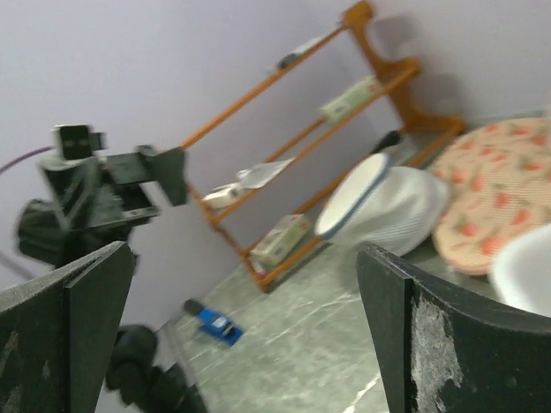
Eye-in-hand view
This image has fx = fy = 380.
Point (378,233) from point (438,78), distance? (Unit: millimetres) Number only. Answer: 442
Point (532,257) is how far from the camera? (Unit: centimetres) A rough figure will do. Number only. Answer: 29
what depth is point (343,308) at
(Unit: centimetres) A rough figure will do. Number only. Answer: 54
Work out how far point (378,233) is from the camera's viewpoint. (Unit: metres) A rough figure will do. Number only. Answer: 0.51
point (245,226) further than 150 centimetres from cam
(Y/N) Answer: N
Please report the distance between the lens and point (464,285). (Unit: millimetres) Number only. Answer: 439
